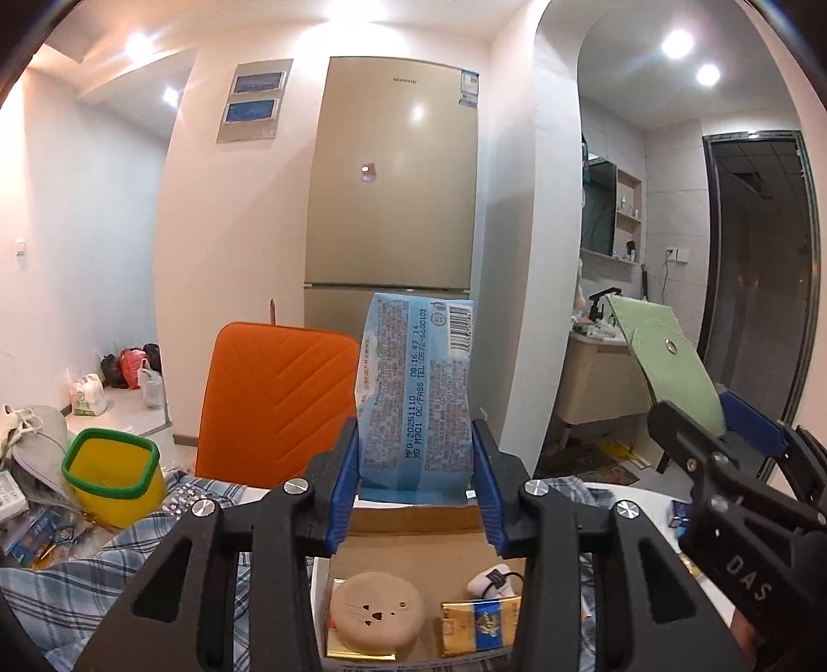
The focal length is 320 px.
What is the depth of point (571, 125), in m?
0.960
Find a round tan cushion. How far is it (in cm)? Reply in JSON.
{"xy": [378, 615], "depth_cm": 19.2}
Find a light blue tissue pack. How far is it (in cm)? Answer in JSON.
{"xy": [416, 398], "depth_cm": 11.0}
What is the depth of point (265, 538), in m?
0.057
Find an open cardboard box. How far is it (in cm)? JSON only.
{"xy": [414, 528], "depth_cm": 32.7}
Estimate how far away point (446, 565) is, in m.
0.283
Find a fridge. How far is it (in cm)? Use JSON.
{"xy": [393, 181], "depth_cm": 86.3}
